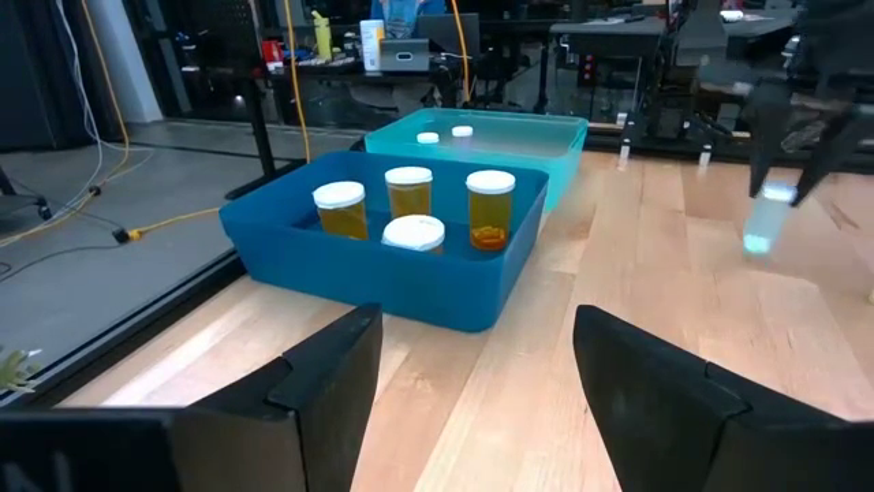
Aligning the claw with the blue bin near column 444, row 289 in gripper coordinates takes 0.008 m left and 0.075 m down.
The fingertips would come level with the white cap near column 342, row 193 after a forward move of 0.291 m.
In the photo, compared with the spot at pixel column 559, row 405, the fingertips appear higher.
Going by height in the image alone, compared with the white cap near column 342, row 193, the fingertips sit lower.
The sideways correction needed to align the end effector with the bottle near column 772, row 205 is 0.268 m right.
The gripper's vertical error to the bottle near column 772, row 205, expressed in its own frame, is 0.035 m down.
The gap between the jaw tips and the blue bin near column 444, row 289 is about 0.201 m.
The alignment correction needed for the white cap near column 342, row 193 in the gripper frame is 0.099 m left and 0.031 m down.
